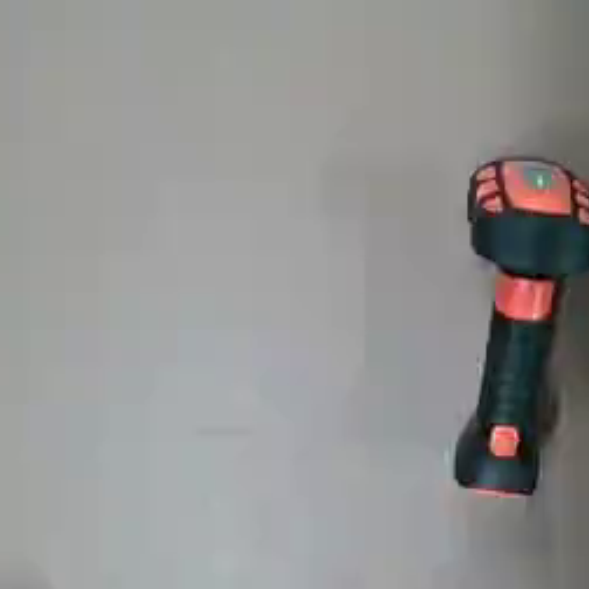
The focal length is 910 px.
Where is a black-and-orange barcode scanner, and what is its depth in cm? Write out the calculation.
Pixel: (534, 223)
Endpoints: (521, 495), (536, 158)
Size in pixels = sqrt((536 - 521)^2 + (495 - 158)^2) = 337 px
Real size: about 19.4 cm
Depth = focal length * real size / size in pixels = 910 * 19.4 / 337 = 52.4 cm
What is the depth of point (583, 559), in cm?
59.4
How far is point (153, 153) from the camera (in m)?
0.557
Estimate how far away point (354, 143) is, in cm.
55.5
